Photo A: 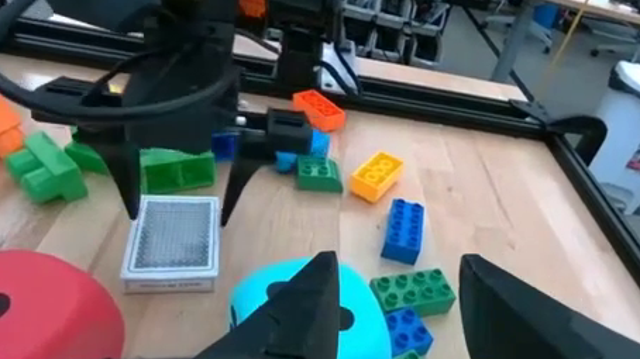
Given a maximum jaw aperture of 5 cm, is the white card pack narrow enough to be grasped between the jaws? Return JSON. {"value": false}
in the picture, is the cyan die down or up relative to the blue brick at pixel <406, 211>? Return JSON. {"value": "down"}
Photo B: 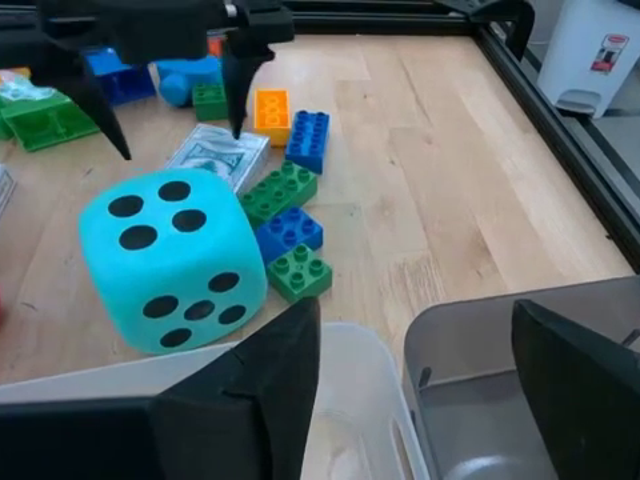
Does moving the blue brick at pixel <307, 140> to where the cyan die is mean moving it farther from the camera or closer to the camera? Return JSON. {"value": "closer"}
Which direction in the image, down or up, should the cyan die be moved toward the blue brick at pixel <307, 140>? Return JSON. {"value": "up"}
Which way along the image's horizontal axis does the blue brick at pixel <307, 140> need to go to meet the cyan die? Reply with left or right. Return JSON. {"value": "left"}
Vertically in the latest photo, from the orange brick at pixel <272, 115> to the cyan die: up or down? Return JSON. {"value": "down"}
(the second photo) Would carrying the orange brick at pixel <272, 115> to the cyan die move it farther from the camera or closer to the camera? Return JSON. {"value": "closer"}
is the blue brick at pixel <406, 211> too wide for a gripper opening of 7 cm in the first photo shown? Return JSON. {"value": false}
